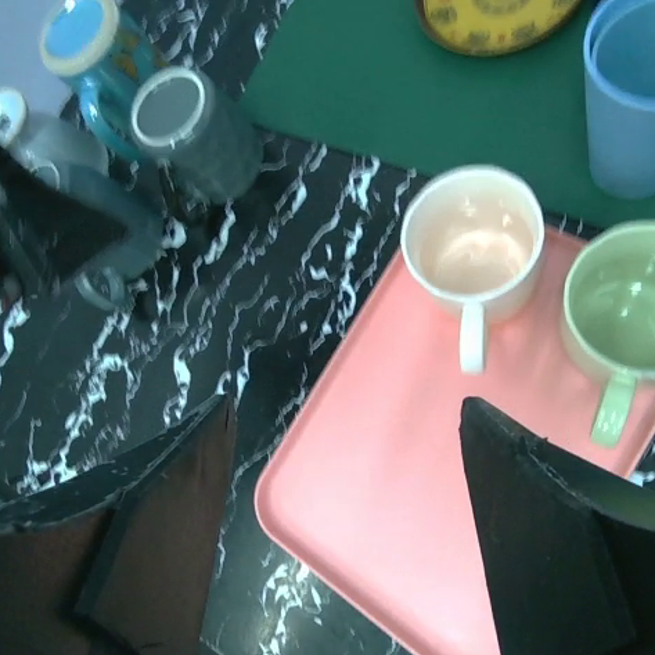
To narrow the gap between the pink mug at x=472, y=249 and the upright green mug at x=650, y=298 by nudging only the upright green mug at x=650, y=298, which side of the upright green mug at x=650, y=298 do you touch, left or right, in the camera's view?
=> right
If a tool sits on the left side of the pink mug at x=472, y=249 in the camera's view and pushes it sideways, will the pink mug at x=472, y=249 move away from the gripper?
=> yes
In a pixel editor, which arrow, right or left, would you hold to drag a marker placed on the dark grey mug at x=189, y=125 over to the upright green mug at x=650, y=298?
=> right
